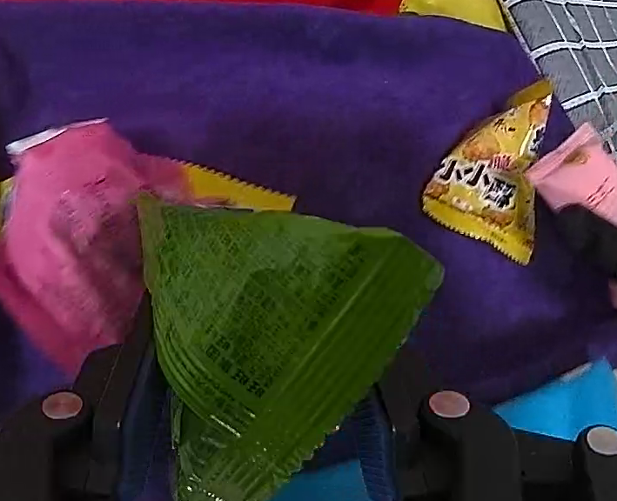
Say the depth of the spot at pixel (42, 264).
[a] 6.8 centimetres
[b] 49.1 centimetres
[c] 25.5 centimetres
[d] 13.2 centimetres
d

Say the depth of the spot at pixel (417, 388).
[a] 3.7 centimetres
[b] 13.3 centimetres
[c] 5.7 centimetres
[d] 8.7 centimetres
d

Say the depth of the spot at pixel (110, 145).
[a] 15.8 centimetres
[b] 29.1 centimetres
a

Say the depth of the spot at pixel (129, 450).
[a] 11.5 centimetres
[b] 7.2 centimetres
b

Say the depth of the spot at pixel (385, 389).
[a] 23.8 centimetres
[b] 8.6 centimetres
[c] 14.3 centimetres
b

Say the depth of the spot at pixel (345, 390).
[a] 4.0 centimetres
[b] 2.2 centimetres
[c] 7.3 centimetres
c

